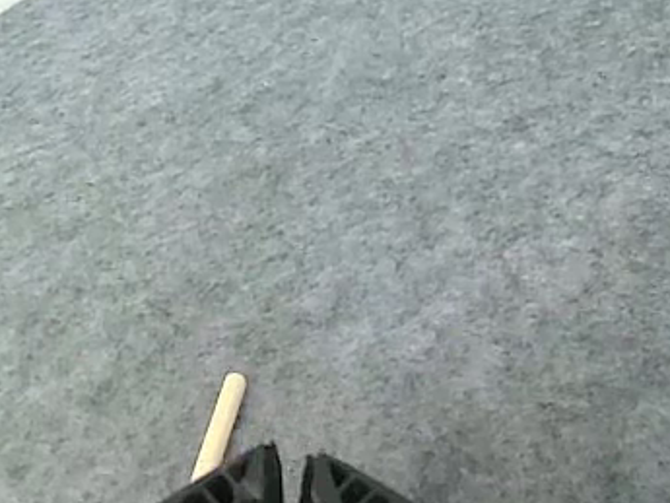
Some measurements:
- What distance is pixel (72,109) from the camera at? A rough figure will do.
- Approx. 31 cm
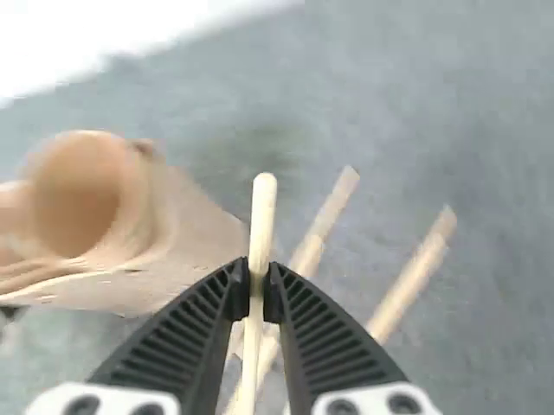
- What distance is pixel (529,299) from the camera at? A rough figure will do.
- Approx. 30 cm
